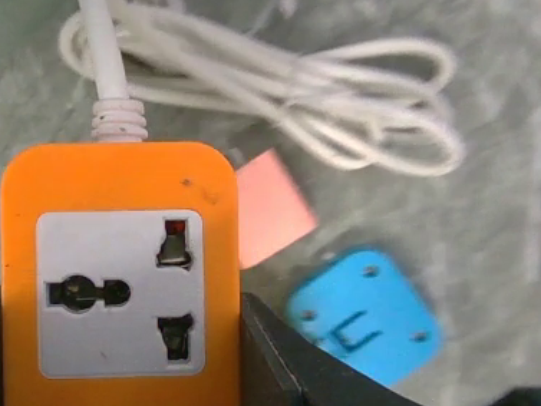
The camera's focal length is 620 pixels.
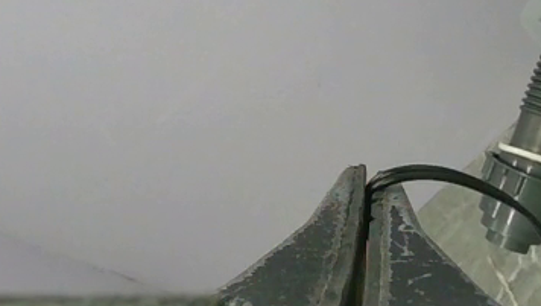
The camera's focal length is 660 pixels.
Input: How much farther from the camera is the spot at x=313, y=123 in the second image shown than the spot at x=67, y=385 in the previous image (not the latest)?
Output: 571mm
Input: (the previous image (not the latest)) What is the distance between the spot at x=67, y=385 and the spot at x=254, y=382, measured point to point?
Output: ~37mm
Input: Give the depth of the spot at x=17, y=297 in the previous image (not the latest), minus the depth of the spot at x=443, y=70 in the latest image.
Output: -557mm
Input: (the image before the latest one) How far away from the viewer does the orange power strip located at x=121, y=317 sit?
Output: ~122mm
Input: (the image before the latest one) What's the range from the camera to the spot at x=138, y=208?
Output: ~125mm
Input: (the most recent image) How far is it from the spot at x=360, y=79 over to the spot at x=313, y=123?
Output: ~68mm
